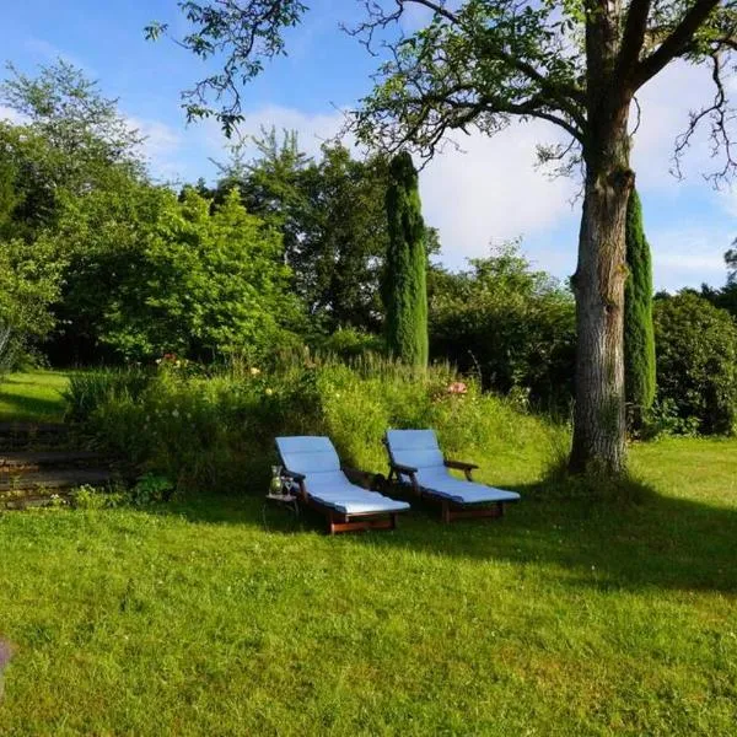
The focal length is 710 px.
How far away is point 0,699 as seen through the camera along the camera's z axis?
302 cm

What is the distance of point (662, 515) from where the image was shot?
6.73 metres

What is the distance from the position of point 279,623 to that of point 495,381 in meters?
10.5

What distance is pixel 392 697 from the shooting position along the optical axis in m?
3.17

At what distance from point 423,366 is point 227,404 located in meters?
4.59

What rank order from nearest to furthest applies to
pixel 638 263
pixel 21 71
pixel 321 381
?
pixel 321 381, pixel 638 263, pixel 21 71

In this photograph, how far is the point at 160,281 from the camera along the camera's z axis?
15.0m

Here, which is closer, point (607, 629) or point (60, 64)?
point (607, 629)

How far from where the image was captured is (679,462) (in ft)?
32.8

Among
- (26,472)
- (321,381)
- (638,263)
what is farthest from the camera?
(638,263)

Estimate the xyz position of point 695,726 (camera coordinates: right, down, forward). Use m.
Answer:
(1.36, 1.49, 2.94)

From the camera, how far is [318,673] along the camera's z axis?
339 centimetres

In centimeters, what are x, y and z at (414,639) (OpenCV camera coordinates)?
(25, 146, 381)

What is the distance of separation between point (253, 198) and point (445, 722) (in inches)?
1024

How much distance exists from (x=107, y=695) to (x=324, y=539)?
2805 millimetres

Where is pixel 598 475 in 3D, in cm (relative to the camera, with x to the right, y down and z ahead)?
(235, 110, 723)

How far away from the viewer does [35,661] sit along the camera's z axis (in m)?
3.46

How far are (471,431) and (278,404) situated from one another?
319cm

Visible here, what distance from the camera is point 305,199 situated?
88.5 feet

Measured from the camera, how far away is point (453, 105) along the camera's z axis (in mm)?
8977

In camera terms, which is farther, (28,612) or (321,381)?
(321,381)

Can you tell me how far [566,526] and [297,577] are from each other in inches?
108

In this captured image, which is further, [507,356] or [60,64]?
[60,64]
